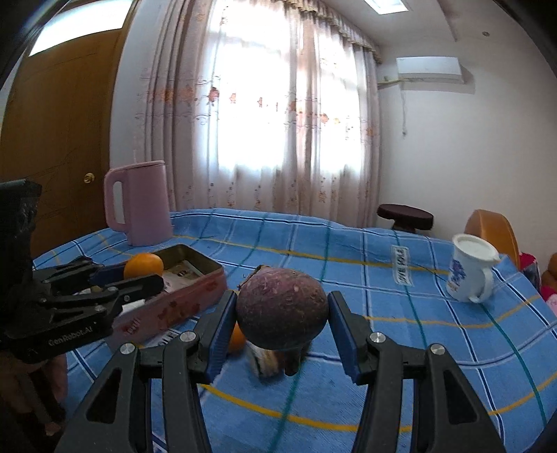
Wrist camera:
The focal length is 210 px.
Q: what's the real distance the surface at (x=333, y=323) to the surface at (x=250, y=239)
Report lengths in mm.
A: 401
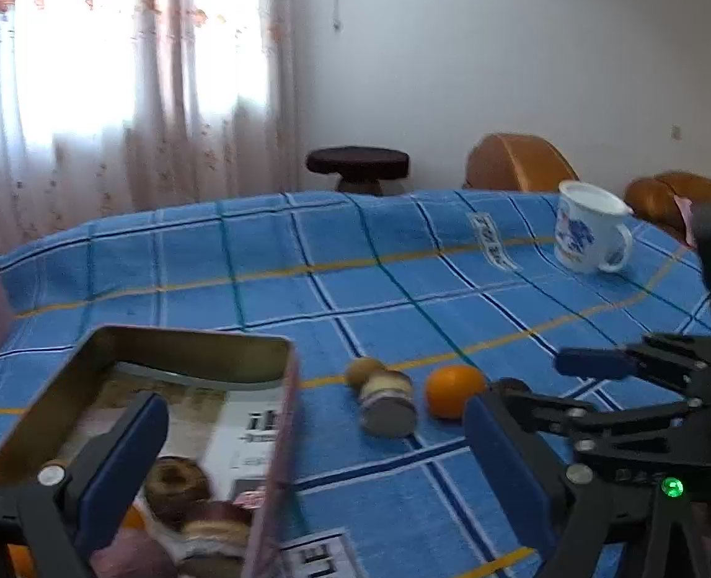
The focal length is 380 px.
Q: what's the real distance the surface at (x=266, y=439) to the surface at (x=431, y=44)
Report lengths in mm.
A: 2560
